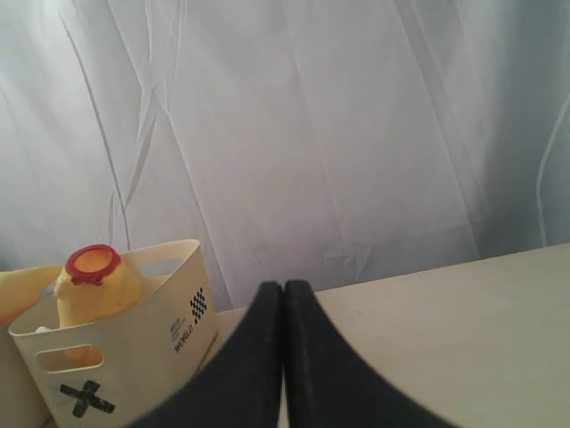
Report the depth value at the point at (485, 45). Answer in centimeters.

69.3cm

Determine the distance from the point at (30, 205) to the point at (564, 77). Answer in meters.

0.979m

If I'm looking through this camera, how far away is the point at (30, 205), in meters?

0.877m

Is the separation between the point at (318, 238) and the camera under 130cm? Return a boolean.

true

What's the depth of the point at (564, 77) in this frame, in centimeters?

69.2cm

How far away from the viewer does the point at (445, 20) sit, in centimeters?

69.1cm

